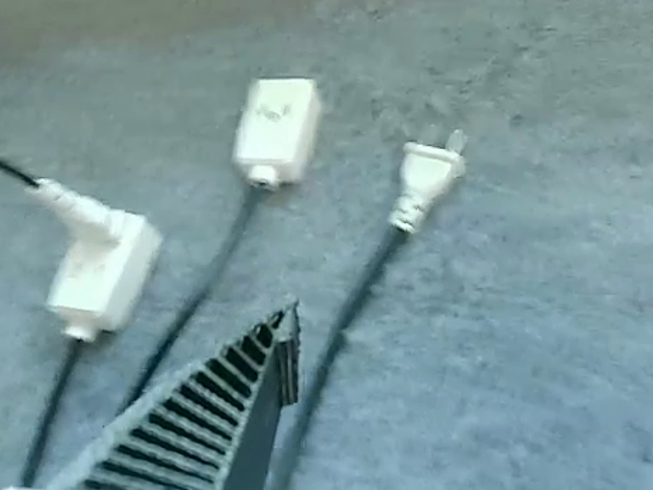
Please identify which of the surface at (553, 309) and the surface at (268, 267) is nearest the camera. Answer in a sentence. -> That's the surface at (553, 309).
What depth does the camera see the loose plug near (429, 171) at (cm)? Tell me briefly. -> Maybe 25.7 centimetres.
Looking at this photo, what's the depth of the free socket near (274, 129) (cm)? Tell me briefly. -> Close to 27.7 centimetres.
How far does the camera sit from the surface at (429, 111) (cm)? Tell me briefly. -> Roughly 28.6 centimetres from the viewpoint.
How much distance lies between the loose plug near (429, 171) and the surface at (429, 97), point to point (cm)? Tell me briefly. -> roughly 5.2 centimetres
